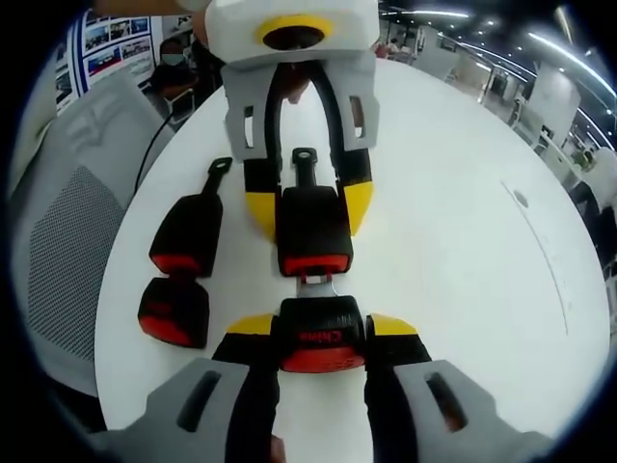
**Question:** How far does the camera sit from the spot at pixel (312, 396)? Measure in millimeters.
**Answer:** It's 102 mm away.

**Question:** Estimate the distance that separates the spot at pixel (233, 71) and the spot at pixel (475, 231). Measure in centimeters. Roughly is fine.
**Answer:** I'd say 28 cm.

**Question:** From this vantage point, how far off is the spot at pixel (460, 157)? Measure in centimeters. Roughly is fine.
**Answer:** I'd say 29 cm.

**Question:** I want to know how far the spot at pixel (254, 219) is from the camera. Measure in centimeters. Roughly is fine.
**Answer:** About 18 cm from the camera.

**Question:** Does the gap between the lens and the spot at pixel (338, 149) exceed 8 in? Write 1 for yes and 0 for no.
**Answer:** 0

